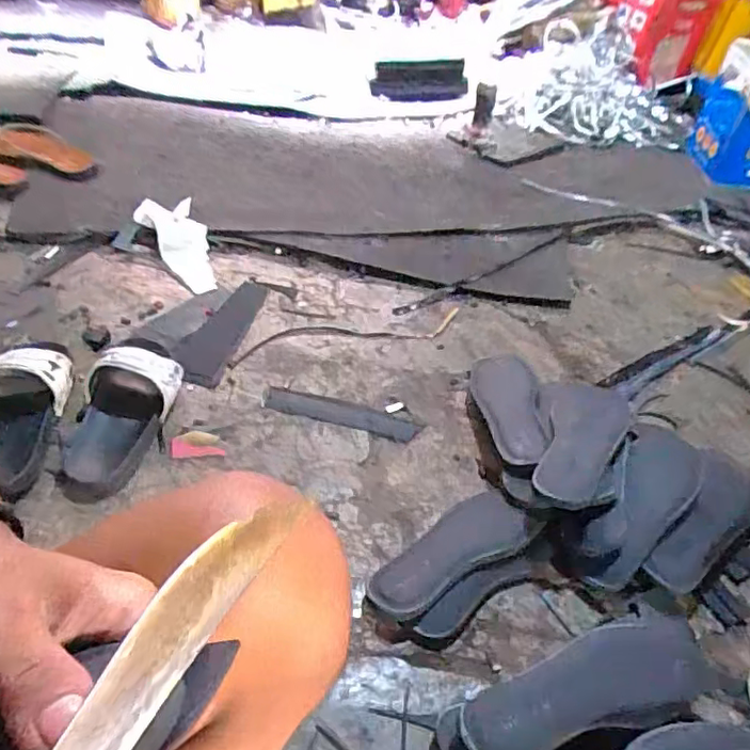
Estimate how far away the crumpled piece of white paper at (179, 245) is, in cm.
110.1
